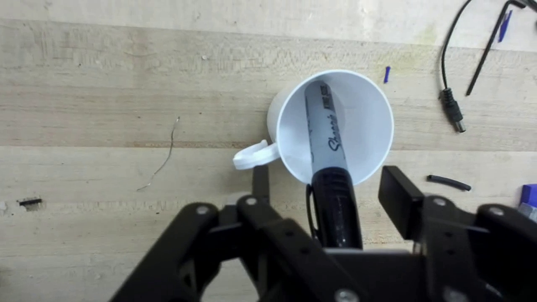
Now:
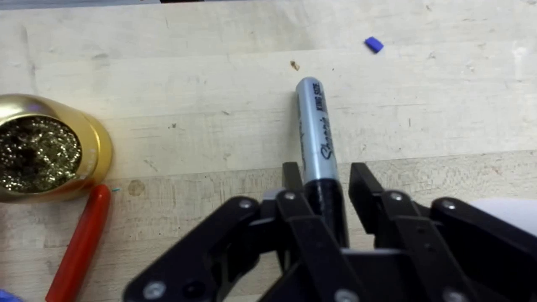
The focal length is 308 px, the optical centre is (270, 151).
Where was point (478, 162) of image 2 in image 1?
[310, 47]
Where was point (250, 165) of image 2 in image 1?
[75, 18]
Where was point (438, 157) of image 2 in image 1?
[272, 36]
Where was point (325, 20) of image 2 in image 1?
out of view
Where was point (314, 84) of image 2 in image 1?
moved
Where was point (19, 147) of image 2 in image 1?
out of view
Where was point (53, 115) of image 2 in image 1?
out of view
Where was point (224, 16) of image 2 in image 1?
out of view
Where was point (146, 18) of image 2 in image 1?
out of view
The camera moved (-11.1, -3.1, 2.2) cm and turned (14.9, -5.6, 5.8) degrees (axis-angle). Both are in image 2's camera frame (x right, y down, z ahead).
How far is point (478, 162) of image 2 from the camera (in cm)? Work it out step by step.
Match in image 1: (310, 47)
Lens distortion: small
With the camera's turn undone = (310, 47) rotated by (-14.9, 5.6, -5.8) degrees = (332, 125)
Parallax in x = 332 − 478 = -146 px
Pixels from centre = 332 − 270 = 62 px
Depth = (focal length × move right − pixels from centre × move ahead) ÷ parallax = (308 × (-11.1) − 62 × 2.2) ÷ (-146) = (-3418.8 − 136.4) ÷ (-146) = -3555.2 ÷ (-146) = 24.4 cm
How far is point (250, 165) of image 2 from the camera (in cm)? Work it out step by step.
Match in image 1: (75, 18)
Lens distortion: small
With the camera's turn undone = (75, 18) rotated by (-14.9, 5.6, -5.8) degrees = (118, 126)
Parallax in x = 118 − 250 = -132 px
Pixels from centre = 118 − 270 = -152 px
Depth = (focal length × move right − pixels from centre × move ahead) ÷ parallax = (308 × (-11.1) − (-152) × 2.2) ÷ (-132) = (-3418.8 − (-334.4)) ÷ (-132) = -3084.4 ÷ (-132) = 23.4 cm
